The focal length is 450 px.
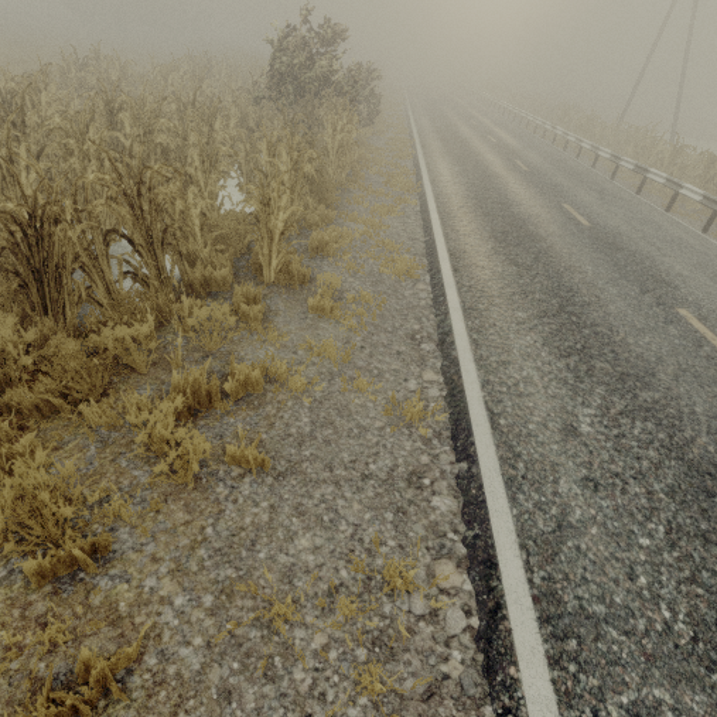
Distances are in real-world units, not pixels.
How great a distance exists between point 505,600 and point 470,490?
3.02 feet

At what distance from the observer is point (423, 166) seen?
14111 millimetres

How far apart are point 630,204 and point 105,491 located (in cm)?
1525

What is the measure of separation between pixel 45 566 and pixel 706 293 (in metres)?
9.80

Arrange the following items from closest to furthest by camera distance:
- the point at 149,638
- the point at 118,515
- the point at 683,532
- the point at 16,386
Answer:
the point at 149,638, the point at 118,515, the point at 683,532, the point at 16,386

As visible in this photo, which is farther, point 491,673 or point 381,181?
point 381,181

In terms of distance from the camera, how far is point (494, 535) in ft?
11.2

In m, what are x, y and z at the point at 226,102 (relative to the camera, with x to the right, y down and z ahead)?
(-4.12, -8.01, 13.76)

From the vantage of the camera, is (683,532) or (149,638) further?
(683,532)

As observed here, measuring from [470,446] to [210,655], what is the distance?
8.51 feet

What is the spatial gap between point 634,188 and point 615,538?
17681mm

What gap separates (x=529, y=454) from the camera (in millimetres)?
4128

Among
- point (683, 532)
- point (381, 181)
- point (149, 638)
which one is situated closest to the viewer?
point (149, 638)

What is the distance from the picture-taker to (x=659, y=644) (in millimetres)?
2893

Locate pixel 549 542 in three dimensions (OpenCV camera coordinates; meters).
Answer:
(1.40, 1.34, 3.41)

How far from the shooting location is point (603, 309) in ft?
22.3

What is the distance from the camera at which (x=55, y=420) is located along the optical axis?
13.0 feet

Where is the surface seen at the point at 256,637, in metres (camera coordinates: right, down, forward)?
(-0.61, 1.66, 2.74)

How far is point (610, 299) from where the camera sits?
23.4ft

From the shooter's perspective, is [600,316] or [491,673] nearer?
[491,673]

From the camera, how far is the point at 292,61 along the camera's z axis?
13151 millimetres

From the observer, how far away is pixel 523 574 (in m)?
3.18
